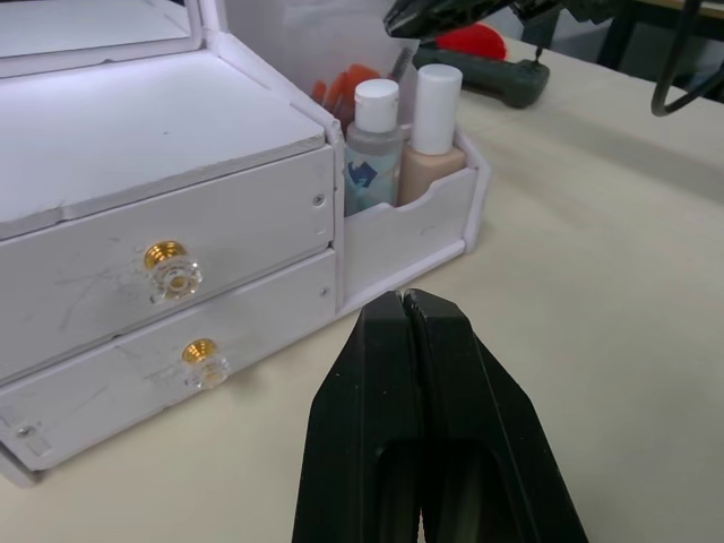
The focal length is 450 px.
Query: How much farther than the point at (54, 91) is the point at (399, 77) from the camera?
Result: 81 millimeters
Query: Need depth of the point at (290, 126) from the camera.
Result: 187 millimeters
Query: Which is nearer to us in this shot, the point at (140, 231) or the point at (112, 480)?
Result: the point at (140, 231)
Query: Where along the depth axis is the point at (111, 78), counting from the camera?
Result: 222 millimeters
